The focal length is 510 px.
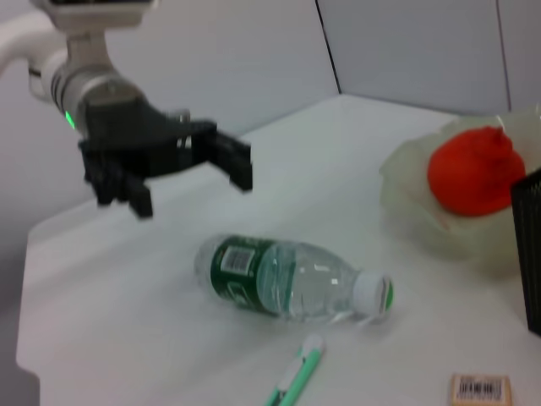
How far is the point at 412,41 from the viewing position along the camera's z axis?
28.68 inches

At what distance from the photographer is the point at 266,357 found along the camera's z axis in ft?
1.27

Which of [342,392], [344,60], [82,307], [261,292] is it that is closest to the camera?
[342,392]

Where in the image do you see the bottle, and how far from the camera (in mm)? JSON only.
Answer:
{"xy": [287, 280], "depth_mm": 388}

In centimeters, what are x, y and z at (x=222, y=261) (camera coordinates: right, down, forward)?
(-4.4, 4.7, 41.7)

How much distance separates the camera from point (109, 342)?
0.47m

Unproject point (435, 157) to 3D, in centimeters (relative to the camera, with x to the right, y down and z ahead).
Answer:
(15.1, -4.4, 48.7)

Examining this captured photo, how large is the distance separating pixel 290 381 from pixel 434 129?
0.45 m

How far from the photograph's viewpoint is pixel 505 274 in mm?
391

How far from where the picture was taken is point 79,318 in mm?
524

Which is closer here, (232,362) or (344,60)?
(232,362)

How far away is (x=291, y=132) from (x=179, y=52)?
0.23 metres

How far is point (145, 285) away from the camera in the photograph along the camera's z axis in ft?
1.79

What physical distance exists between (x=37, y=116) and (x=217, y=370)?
593 millimetres

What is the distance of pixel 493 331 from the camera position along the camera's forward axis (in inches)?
13.54

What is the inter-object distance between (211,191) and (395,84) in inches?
13.32

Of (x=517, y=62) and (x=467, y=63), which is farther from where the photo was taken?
(x=467, y=63)

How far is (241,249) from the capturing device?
0.41 meters
